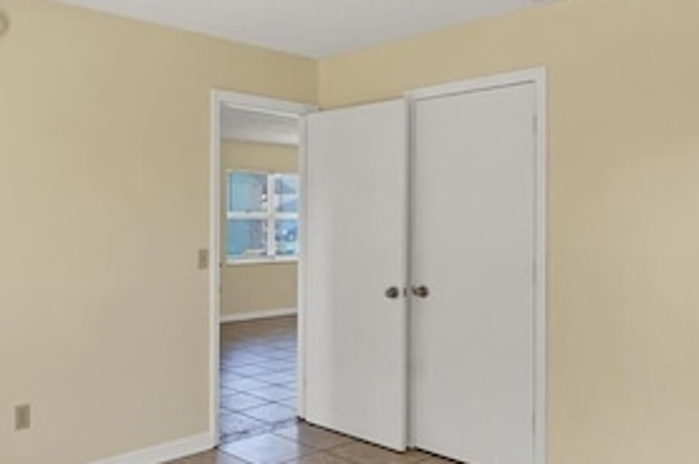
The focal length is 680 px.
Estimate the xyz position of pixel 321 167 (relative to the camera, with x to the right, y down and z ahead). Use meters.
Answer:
(-0.21, -0.42, 4.43)

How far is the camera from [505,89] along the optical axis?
3.70m

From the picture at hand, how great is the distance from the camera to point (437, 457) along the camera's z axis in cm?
398

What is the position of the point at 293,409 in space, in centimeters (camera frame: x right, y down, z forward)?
(-43, 126, 481)

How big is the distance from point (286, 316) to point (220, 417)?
15.1ft

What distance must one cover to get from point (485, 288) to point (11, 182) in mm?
2498

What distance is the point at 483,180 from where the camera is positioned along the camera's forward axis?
12.4 feet

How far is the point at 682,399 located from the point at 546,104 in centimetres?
146

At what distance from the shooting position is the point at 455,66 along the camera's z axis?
3883mm

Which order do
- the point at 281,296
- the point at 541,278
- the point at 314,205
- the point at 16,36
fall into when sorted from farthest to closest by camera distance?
1. the point at 281,296
2. the point at 314,205
3. the point at 541,278
4. the point at 16,36

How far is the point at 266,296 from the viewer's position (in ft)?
29.5

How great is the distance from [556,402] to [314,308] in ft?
5.28

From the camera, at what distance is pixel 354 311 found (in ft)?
14.0

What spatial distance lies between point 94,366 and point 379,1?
2363mm

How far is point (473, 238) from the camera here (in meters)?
3.83

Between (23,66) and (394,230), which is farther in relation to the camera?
(394,230)

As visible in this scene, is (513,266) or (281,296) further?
(281,296)

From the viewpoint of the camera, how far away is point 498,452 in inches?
148

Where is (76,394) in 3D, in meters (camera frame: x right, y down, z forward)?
(-1.41, 0.83, 3.29)

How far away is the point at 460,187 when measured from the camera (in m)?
3.88

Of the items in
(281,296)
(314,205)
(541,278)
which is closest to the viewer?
(541,278)

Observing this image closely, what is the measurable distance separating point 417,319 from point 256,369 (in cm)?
241

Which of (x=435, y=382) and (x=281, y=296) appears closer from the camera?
(x=435, y=382)
